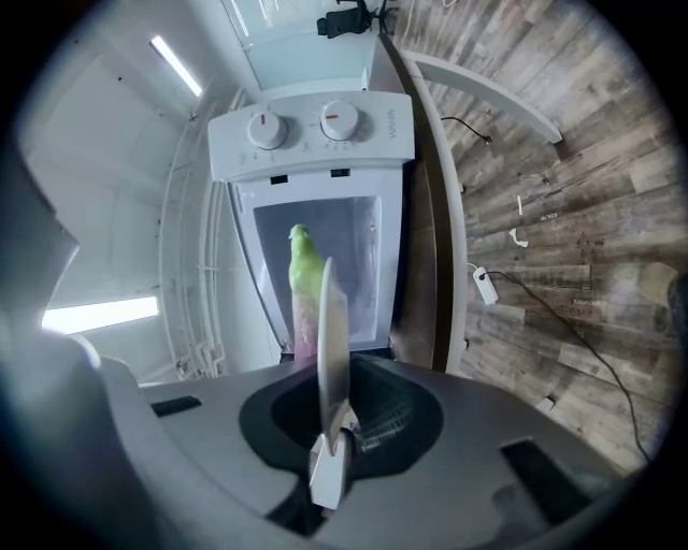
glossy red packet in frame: N
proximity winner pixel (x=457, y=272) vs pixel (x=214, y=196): pixel (x=457, y=272)
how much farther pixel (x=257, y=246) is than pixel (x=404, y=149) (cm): 6.8
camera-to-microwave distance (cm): 13.4
